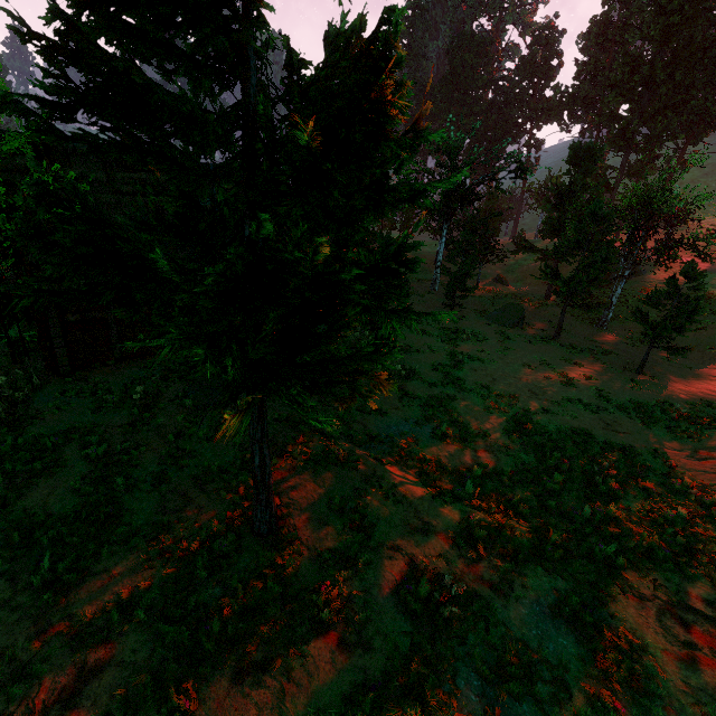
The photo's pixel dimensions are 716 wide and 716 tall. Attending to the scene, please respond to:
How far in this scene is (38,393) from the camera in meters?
12.2

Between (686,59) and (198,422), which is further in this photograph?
(686,59)

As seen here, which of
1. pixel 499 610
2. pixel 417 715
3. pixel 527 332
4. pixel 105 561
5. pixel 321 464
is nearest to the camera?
pixel 417 715

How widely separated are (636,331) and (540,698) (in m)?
29.8

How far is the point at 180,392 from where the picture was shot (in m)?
12.8

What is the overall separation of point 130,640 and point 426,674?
15.6ft

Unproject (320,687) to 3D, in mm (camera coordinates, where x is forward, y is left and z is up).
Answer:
(5242, 549, -4824)

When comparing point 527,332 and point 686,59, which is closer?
point 527,332

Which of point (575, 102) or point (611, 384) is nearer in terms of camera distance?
point (611, 384)

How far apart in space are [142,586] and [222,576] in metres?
1.37

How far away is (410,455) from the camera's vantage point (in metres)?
11.2

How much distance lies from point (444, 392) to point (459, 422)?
2.27m

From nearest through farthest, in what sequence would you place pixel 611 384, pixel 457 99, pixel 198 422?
pixel 198 422 < pixel 611 384 < pixel 457 99

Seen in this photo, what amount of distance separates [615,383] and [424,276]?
80.9 feet

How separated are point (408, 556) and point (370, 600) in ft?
4.07

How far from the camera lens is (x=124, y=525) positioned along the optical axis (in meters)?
7.75

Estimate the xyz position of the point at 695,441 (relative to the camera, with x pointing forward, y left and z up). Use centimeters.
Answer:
(1360, -1282, -317)

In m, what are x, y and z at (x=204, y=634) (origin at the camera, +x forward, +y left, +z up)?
(5.79, 2.49, -4.48)

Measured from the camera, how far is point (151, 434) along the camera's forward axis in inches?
420

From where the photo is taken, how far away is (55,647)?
5.65 meters

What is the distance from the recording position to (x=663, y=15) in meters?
37.2

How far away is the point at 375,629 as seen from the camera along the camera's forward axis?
19.7 ft

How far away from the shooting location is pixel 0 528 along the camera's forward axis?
761 centimetres
